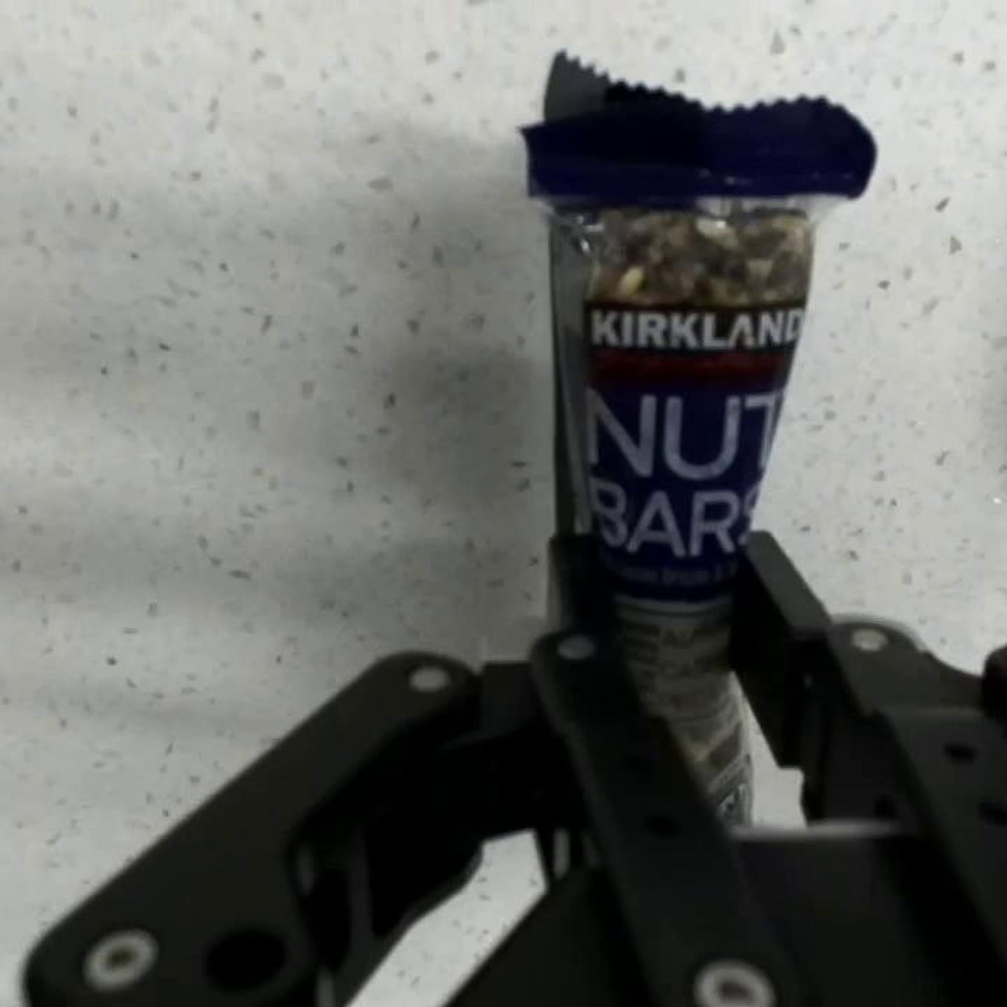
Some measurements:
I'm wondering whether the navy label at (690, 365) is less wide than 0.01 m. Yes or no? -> no
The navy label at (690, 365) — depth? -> 13.2 cm
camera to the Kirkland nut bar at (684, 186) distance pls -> 12.3 cm
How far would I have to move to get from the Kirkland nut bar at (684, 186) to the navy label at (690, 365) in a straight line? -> 2.2 cm
